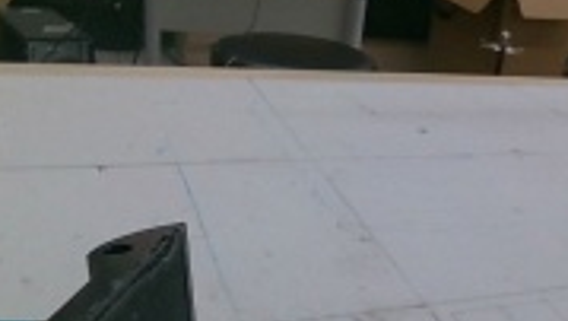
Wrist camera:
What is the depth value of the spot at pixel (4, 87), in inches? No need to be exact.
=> 16 inches
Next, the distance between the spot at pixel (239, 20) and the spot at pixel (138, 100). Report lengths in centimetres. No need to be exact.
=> 174 centimetres
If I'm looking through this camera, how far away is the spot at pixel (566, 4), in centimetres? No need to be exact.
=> 215 centimetres
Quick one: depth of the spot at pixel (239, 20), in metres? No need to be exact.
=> 2.10 metres
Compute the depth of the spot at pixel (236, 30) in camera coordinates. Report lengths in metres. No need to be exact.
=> 2.10 metres
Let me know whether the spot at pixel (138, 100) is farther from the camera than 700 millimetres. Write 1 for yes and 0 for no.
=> 0
